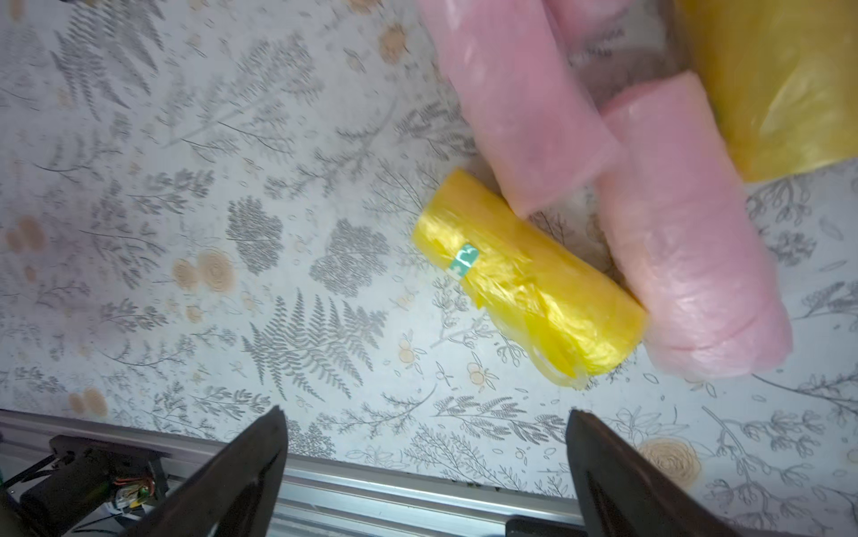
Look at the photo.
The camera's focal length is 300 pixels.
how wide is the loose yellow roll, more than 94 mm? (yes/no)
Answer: No
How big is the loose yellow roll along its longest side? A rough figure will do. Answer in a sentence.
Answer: The physical length of the loose yellow roll comes to roughly 132 mm.
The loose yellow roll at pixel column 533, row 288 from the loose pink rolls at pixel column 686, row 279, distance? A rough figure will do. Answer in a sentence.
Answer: The distance from the loose yellow roll to the loose pink rolls is 70 mm.
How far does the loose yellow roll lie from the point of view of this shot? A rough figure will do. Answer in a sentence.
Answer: Looking through the camera, the loose yellow roll is about 164 mm away.
